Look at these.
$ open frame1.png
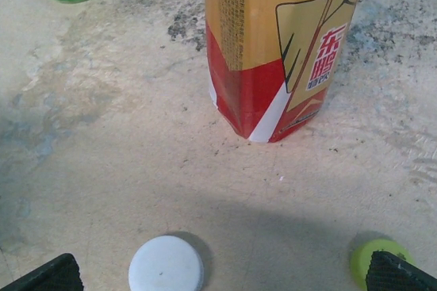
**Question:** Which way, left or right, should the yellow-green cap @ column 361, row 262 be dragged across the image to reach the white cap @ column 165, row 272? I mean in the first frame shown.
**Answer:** left

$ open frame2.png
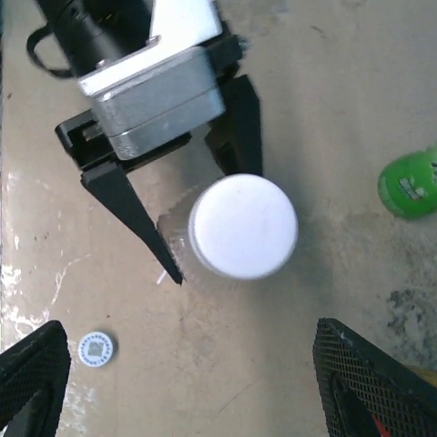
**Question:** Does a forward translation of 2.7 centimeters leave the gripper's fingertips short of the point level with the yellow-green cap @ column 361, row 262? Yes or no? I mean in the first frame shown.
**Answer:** yes

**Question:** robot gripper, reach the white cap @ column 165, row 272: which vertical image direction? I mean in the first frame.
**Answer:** down

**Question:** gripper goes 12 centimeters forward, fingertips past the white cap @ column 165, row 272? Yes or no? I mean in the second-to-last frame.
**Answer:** yes

